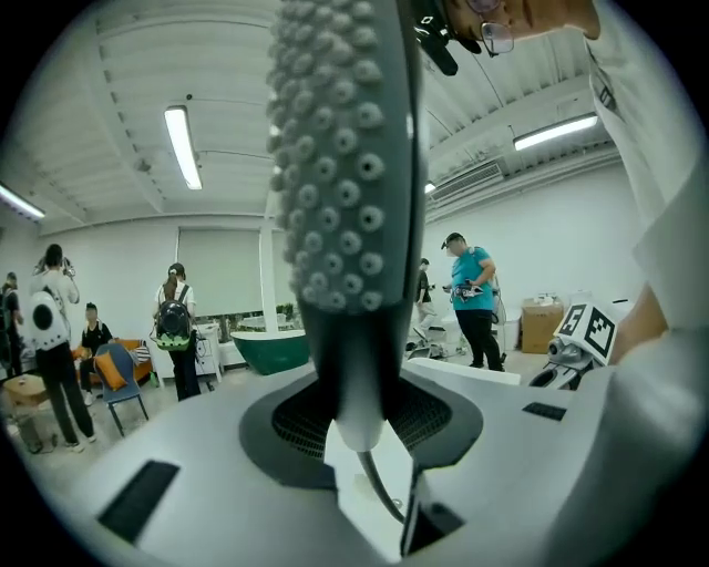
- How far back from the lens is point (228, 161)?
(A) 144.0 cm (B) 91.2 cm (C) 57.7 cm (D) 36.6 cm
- A
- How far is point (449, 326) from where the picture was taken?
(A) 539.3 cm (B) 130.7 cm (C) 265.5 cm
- C
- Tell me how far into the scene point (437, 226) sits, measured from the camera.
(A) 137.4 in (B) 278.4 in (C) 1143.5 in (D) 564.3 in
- A
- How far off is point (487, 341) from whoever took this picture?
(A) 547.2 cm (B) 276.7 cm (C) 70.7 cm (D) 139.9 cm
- D
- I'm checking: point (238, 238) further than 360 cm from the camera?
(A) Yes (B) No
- B
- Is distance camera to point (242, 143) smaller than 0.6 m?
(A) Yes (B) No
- B
